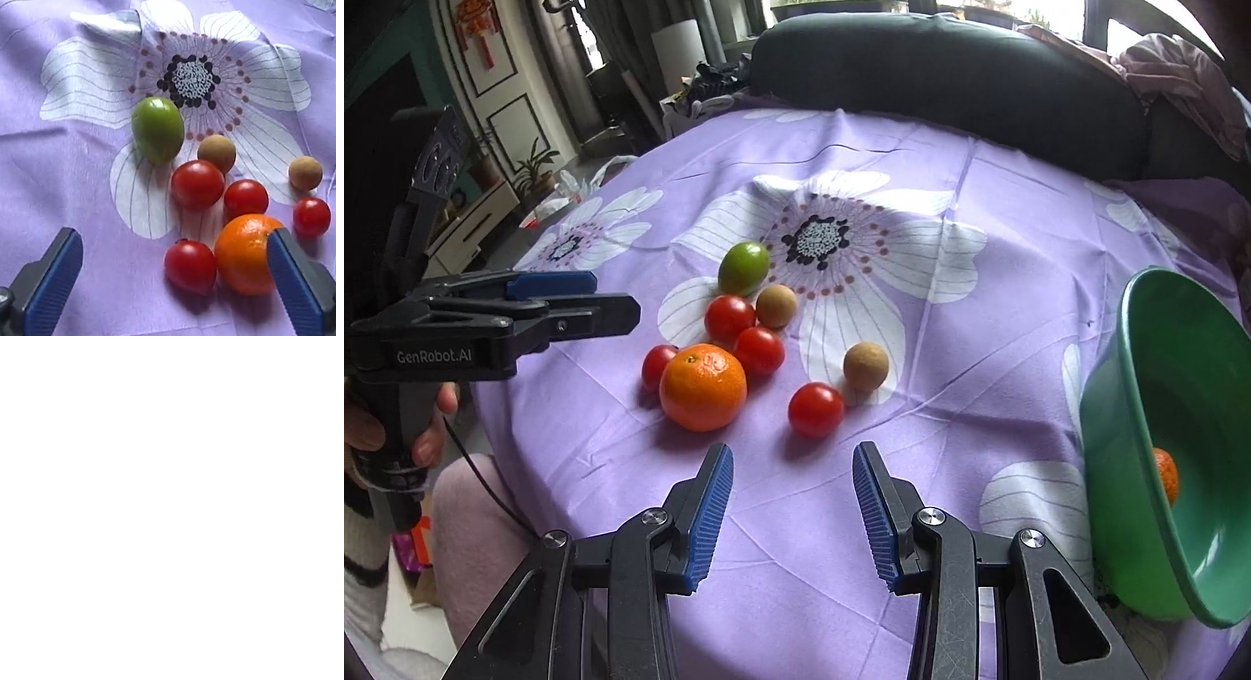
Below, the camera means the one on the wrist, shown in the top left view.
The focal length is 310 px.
**Quick check: width of the green fruit at pixel (157, 129)? No need to be exact. Don't use digits.**
thirty-three millimetres

**Tell me the distance from the camera to the green fruit at pixel (157, 129). No need to be exact. Don't use digits.**
one hundred eighty-nine millimetres

